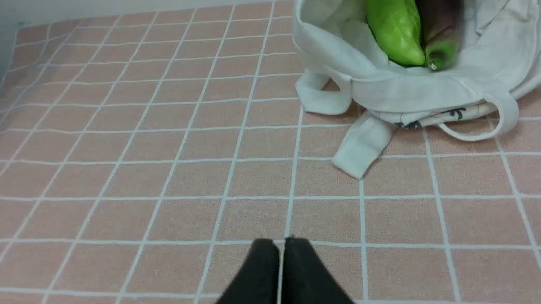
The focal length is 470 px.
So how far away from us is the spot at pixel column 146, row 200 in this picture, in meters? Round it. 0.33 m
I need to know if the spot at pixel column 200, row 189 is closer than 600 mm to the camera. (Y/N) Y
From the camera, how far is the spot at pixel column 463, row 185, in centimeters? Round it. 30 cm
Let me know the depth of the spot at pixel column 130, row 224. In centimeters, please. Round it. 31 cm
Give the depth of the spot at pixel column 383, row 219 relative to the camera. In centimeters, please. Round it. 29 cm
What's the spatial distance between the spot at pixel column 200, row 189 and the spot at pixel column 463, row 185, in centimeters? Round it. 18 cm
